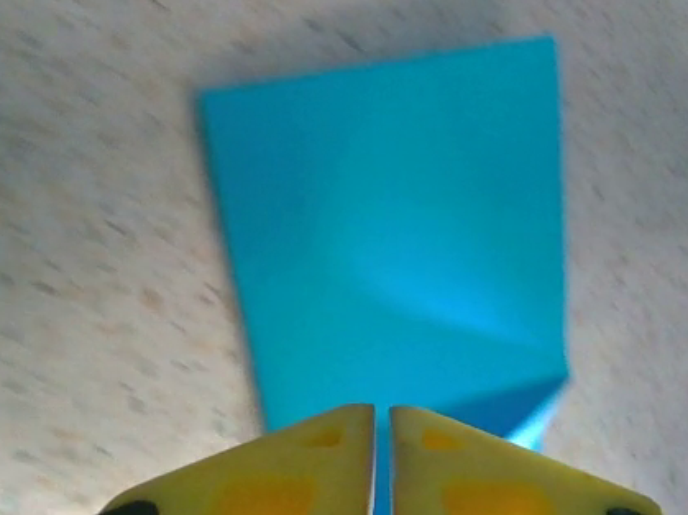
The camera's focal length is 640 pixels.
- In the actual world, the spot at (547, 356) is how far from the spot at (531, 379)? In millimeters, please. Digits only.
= 10
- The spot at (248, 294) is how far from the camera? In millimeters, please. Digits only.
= 161
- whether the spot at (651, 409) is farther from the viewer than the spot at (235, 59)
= yes
